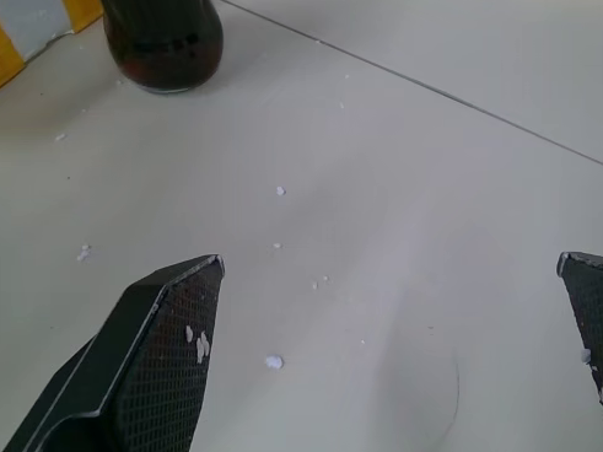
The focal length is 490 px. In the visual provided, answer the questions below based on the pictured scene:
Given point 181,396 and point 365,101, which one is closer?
point 181,396

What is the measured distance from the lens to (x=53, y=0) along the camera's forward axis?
245 millimetres

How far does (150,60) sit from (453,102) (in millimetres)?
151

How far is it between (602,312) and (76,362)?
0.280ft

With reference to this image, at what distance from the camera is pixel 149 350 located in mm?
66

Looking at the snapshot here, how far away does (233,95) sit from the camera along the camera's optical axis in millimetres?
250

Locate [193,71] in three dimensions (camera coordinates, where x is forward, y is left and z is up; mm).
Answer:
(244, 53, 76)

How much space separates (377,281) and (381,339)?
2.4cm

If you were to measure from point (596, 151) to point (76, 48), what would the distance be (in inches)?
10.71

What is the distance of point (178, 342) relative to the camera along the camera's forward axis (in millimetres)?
76

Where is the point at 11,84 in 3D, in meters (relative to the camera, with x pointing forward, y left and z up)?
(0.254, 0.148, 0.072)

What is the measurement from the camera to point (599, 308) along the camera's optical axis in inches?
3.29

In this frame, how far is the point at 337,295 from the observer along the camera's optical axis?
0.187 m

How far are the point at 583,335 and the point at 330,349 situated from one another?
99 millimetres

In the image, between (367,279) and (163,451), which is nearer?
(163,451)

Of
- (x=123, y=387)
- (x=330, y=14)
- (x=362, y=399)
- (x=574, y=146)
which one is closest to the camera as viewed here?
(x=123, y=387)

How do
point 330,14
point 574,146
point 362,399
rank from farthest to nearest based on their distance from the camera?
point 330,14, point 574,146, point 362,399

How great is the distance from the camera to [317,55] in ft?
0.875

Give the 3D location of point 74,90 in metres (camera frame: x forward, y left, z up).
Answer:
(0.251, 0.115, 0.069)

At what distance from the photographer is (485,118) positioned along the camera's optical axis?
0.794ft

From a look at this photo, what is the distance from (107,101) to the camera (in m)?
0.247

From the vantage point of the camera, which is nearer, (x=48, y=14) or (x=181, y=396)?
(x=181, y=396)

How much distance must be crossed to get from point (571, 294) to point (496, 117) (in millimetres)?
170
